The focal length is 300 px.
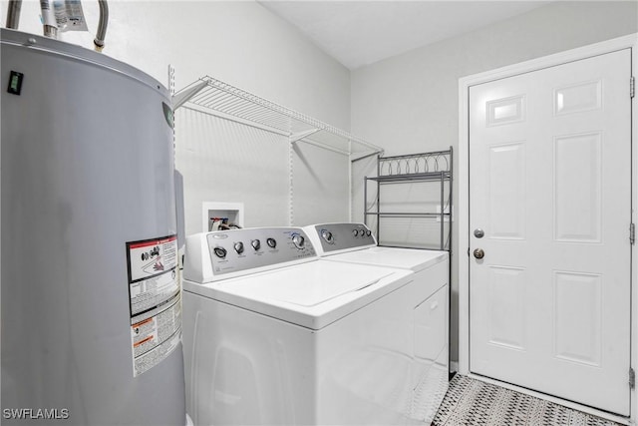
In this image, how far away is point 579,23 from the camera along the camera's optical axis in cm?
180

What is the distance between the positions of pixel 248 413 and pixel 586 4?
2743 millimetres

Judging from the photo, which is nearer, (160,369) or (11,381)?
(11,381)

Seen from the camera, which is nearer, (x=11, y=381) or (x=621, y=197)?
(x=11, y=381)

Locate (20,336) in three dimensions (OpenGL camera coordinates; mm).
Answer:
(-499, -206, -494)

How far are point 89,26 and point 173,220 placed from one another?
986mm

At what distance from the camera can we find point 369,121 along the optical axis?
2.66 m

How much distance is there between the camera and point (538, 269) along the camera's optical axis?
1.91 meters

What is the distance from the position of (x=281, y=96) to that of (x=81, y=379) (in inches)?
72.3

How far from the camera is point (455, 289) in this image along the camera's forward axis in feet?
7.42

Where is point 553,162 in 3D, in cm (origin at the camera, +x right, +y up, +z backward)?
(147, 32, -185)

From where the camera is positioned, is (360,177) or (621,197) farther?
(360,177)

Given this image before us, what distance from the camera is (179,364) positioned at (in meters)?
0.77

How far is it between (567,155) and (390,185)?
117cm

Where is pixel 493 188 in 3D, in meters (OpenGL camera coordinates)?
(1.22, 0.17, -2.05)

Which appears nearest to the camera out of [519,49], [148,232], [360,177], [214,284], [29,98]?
[29,98]

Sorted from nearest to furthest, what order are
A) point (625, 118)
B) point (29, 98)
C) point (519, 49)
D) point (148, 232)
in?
point (29, 98) → point (148, 232) → point (625, 118) → point (519, 49)

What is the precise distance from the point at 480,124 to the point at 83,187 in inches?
90.6

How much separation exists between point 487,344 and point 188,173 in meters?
2.23

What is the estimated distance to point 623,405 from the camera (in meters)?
1.68

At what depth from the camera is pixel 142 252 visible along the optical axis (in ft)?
2.07

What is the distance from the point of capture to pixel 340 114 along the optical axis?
2627mm

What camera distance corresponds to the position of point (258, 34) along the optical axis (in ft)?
6.05
